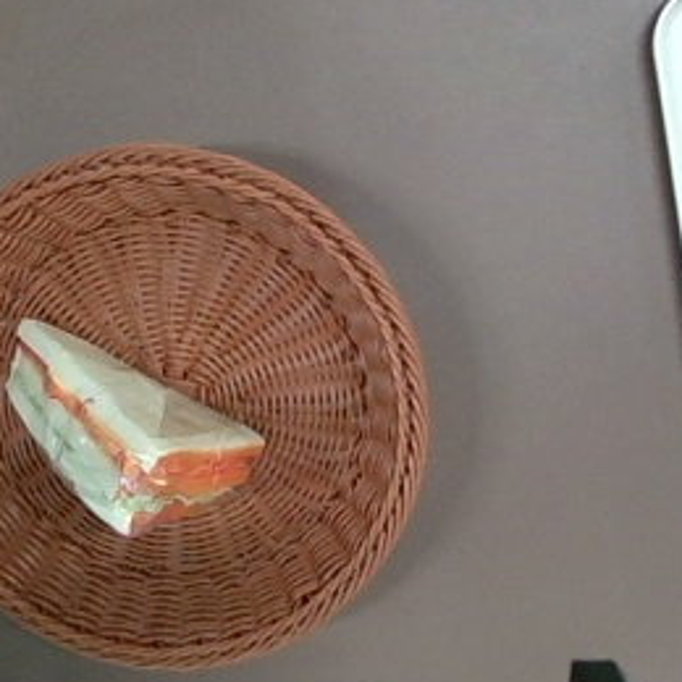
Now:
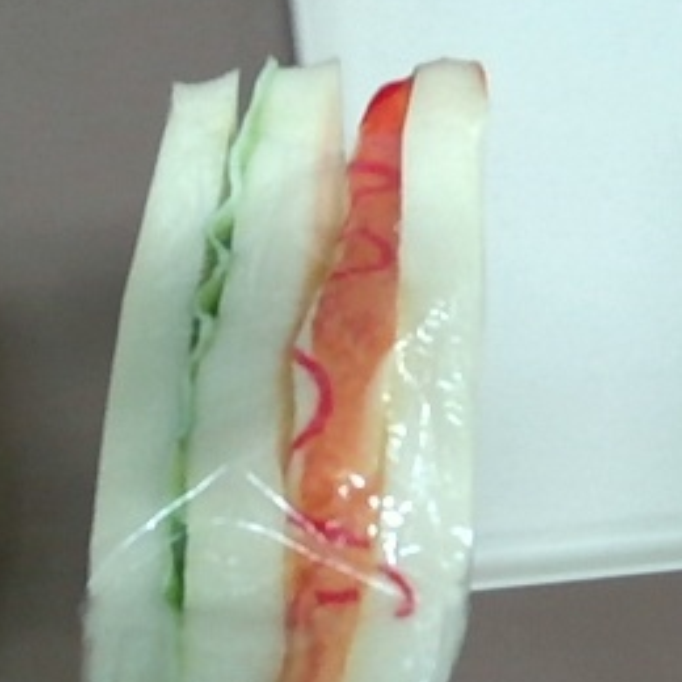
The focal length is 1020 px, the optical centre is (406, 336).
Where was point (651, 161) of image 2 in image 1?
out of view
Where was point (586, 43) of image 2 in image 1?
out of view
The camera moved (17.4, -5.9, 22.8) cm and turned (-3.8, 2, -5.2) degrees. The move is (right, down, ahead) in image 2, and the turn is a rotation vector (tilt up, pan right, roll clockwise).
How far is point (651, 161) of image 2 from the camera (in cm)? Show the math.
In image 1: out of view, so can't triangulate
Depth ≈ 36.2 cm
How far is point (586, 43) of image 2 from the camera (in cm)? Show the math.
In image 1: out of view, so can't triangulate
Depth ≈ 35.2 cm
